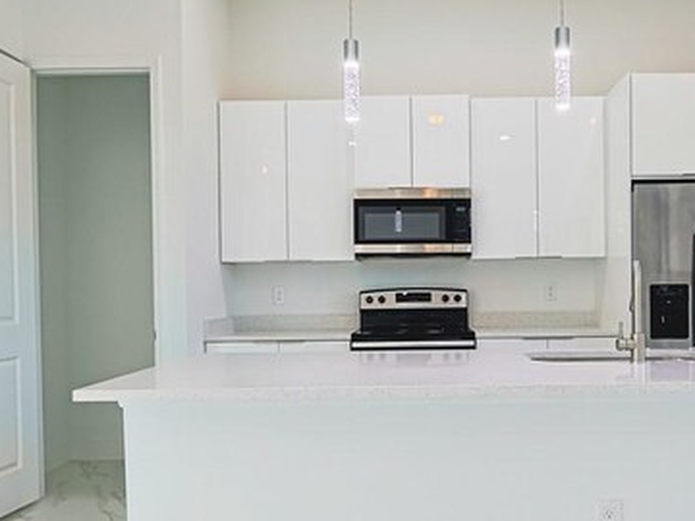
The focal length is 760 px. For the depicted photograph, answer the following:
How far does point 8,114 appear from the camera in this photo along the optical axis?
3806mm

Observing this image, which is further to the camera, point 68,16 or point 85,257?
point 85,257

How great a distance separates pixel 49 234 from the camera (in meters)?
4.85

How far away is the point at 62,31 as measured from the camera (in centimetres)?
395

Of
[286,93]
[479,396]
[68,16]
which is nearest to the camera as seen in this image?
[479,396]

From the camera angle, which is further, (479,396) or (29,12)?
(29,12)

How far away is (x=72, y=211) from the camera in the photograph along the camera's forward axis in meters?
4.95

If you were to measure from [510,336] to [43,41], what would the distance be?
2792mm

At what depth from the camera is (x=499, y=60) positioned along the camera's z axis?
14.9 feet

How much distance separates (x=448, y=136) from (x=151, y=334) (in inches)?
88.8

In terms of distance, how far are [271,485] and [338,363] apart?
0.43 metres

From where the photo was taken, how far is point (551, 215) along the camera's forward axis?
415cm

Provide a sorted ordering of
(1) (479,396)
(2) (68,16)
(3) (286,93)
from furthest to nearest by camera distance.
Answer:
1. (3) (286,93)
2. (2) (68,16)
3. (1) (479,396)

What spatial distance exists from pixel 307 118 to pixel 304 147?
16 cm

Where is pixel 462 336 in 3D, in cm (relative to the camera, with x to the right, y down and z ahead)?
(63, 42, 409)

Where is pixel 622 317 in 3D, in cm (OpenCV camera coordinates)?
(145, 30, 384)

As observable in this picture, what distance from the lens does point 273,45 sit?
4.69m

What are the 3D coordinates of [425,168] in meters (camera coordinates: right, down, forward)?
(0.44, -0.50, 4.17)

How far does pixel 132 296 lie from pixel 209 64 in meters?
1.56

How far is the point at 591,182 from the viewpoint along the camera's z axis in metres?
4.11

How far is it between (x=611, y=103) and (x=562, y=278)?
3.51ft

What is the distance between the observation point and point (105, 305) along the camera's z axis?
16.1ft
